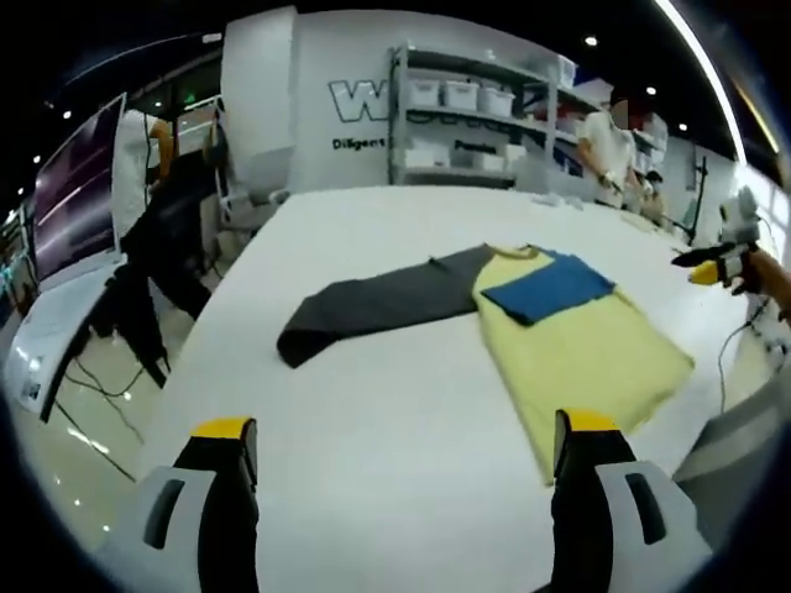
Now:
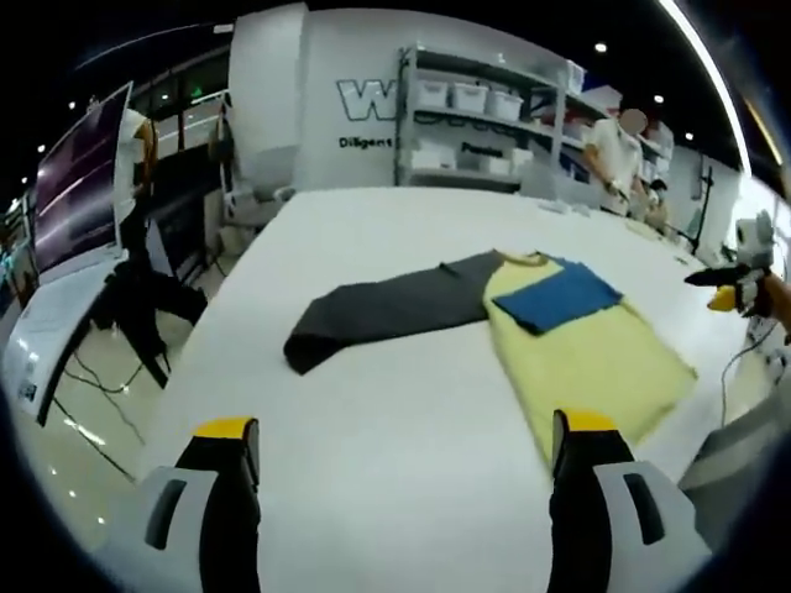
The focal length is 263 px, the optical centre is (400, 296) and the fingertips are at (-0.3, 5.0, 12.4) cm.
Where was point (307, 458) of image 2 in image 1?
[300, 451]
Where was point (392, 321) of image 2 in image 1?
[382, 316]
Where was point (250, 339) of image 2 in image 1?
[245, 336]
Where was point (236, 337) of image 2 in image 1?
[232, 335]
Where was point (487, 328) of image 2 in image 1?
[476, 319]
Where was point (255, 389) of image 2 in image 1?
[250, 386]
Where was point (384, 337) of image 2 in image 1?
[375, 330]
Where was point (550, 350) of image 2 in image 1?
[540, 340]
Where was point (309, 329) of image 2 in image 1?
[301, 324]
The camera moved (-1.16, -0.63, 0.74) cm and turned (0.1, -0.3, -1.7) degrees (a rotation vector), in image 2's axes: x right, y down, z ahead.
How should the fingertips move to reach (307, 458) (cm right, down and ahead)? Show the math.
In image 1: (300, 451)
Lens distortion: too large to triangulate
Estimated depth: about 17.5 cm
Right of the camera: about -7.6 cm
Down from the camera: about 13.3 cm
From the fingertips = (right, down, depth) - fingertips = (-7.6, 13.3, 17.5) - (-0.3, 5.0, 12.4) = (-7.3, 8.3, 5.1) cm
If I closed now, would that point be between the fingertips? no
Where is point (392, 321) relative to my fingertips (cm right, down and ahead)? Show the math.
In image 1: (382, 316)
Lens distortion: small
With the camera's turn undone = (382, 316) rotated by (-0.1, 0.3, 1.7) degrees = (383, 316)
Parallax in x = 383 - 392 = -9 px, too small to triangulate
Estimated depth: about 31.8 cm
Right of the camera = (x - centre x) * depth / focal length = (392 - 400) * 31.8 / 263 = -1.0 cm
Down from the camera = (y - centre y) * depth / focal length = (321 - 296) * 31.8 / 263 = 3.0 cm
From the fingertips = (right, down, depth) - fingertips = (-1.0, 3.0, 31.8) - (-0.3, 5.0, 12.4) = (-0.7, -2.0, 19.4) cm
If I closed now, would that point be between the fingertips? no
